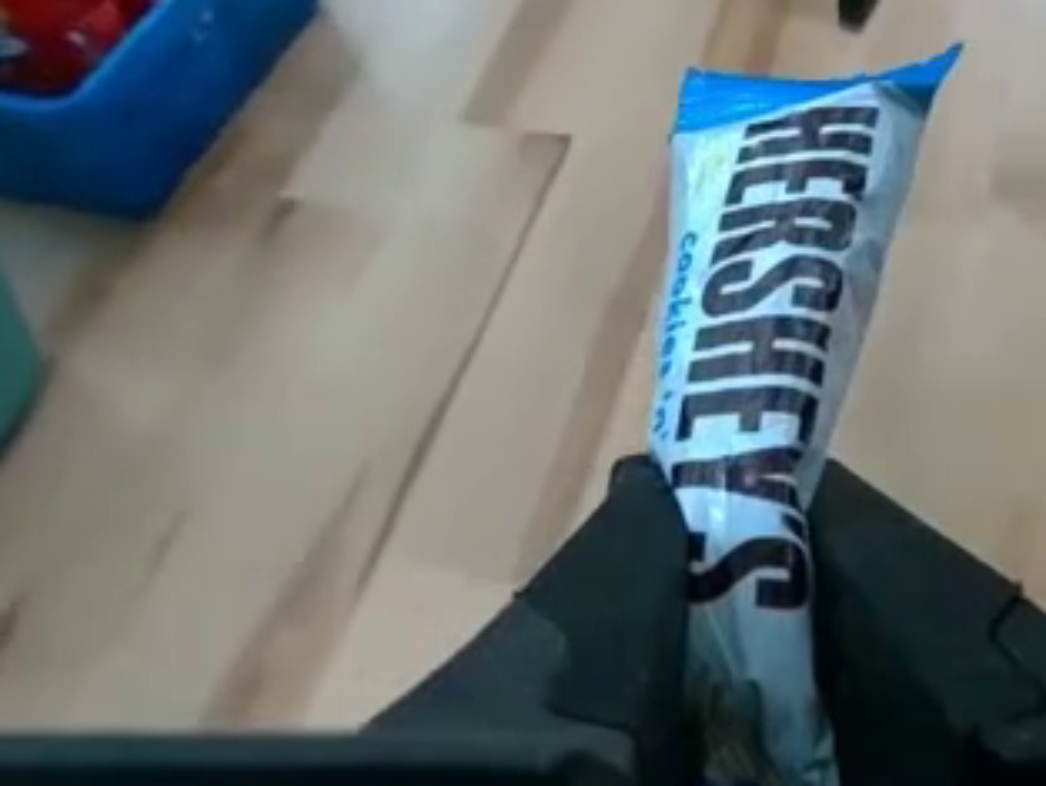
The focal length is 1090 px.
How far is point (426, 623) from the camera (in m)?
0.25
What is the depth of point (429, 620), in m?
0.25
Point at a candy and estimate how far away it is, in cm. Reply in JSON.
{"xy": [793, 152], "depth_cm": 10.7}
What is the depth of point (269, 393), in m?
0.30
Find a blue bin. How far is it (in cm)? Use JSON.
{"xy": [95, 152], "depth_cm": 31.8}
